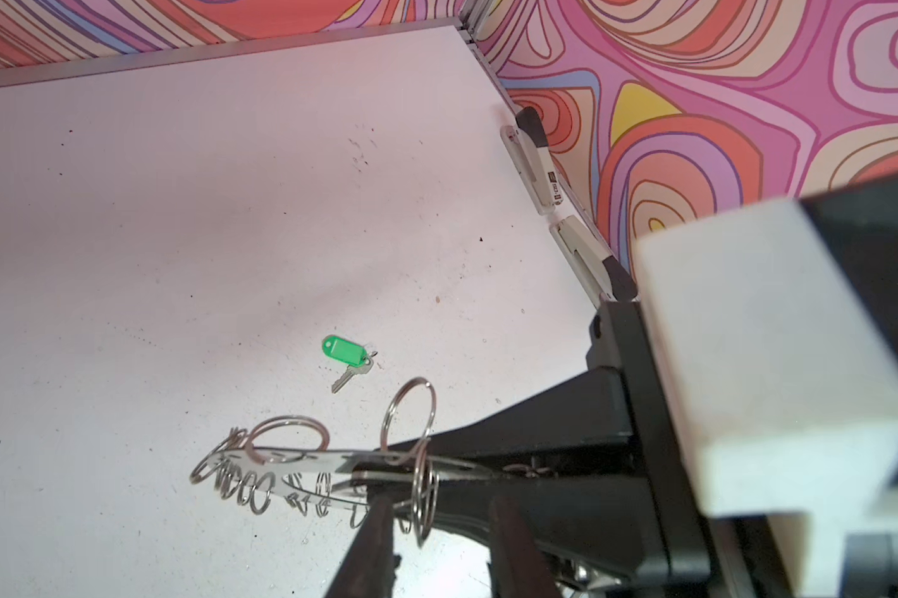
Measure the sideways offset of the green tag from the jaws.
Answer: left 10.9 cm
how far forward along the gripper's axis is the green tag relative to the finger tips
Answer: approx. 31.5 cm
